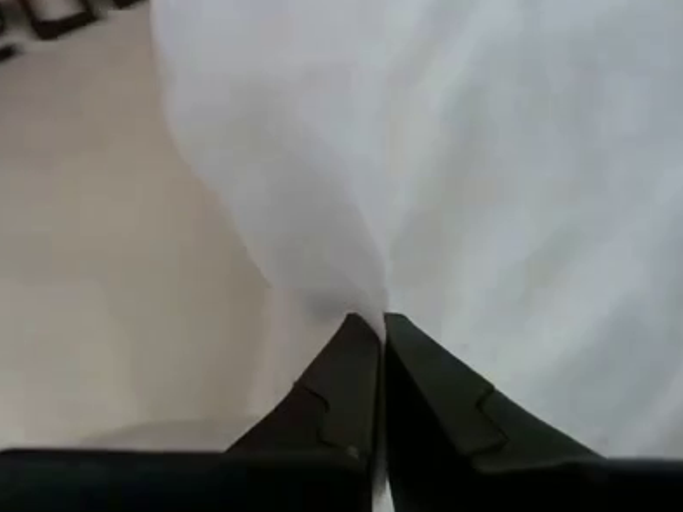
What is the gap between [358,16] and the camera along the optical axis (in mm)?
189

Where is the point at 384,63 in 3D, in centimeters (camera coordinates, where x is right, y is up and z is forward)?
(1.5, 6.6, 19.3)

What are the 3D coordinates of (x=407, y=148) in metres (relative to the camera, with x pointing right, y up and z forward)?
(0.023, 0.038, 0.198)

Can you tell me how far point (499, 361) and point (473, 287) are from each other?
0.029 metres

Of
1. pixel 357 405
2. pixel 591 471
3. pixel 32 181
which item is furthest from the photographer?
pixel 32 181

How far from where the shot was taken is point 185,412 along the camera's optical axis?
200mm

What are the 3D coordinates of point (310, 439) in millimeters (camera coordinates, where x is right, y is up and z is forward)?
(-3, -20, 61)

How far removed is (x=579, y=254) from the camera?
212 millimetres

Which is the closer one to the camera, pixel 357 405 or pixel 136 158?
pixel 357 405

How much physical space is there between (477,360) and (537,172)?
72mm

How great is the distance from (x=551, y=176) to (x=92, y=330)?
0.569 ft

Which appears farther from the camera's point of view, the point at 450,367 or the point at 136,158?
the point at 136,158

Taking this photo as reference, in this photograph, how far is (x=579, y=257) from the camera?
213 millimetres

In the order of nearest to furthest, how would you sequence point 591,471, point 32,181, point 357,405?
point 591,471, point 357,405, point 32,181

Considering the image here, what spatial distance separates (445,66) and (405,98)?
0.058 ft

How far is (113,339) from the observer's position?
0.194 metres

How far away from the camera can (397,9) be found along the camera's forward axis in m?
0.190

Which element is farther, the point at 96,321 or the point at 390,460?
the point at 96,321

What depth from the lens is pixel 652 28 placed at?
0.206m

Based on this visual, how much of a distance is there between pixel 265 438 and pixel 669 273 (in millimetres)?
204

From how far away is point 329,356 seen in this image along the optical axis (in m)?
0.085

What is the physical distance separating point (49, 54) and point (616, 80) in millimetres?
200

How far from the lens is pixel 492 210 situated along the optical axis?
206 mm
